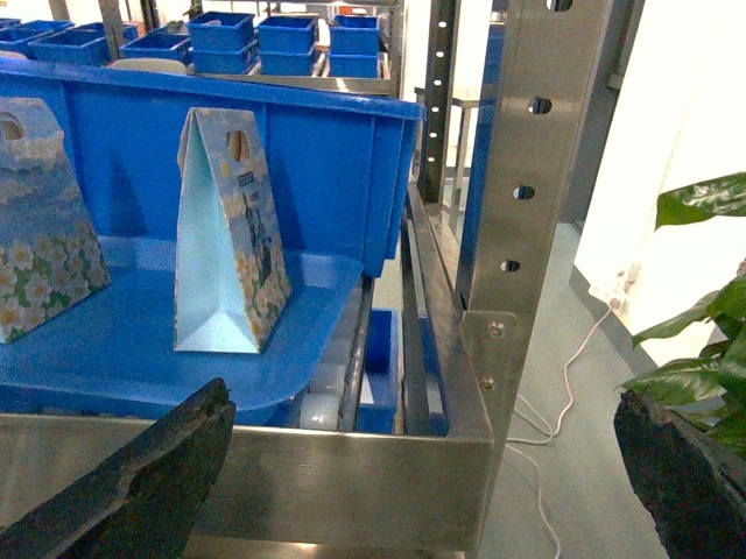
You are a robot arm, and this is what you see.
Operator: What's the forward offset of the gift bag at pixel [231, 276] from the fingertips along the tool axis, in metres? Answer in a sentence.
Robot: The axial distance from the jaws to the gift bag at pixel [231, 276] is 0.184 m.
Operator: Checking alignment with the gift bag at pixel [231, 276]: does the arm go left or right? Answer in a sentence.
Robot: Horizontally, the gift bag at pixel [231, 276] is offset from the gripper to the left.
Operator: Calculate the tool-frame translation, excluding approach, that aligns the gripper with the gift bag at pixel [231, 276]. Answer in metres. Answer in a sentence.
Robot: To line the gripper up with the gift bag at pixel [231, 276] in its own frame, it should move 0.109 m to the left and 0.074 m down.
